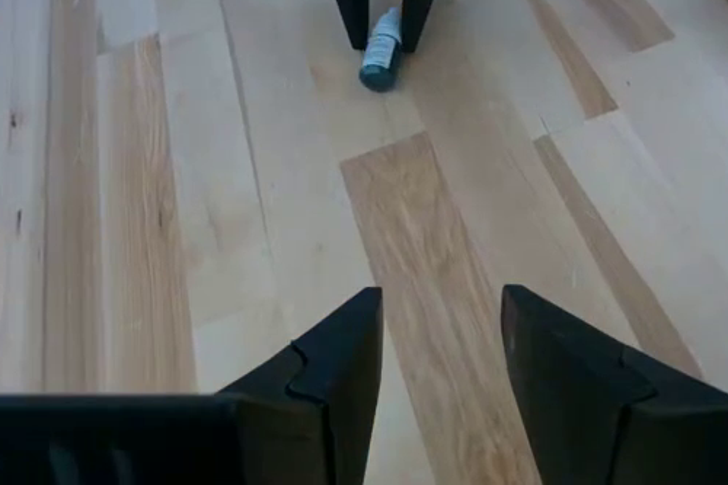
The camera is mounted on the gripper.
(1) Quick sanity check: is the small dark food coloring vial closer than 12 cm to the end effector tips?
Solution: nope
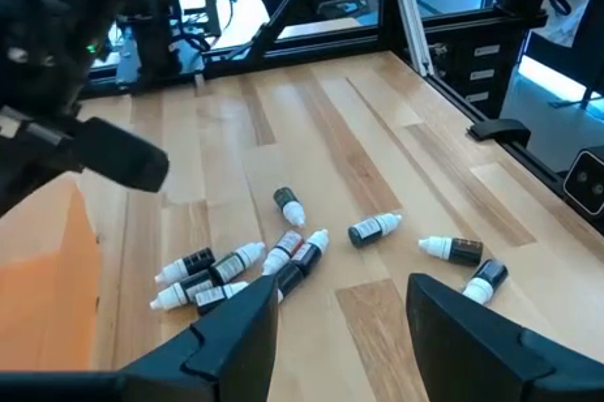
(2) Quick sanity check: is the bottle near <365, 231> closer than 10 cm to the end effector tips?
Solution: nope
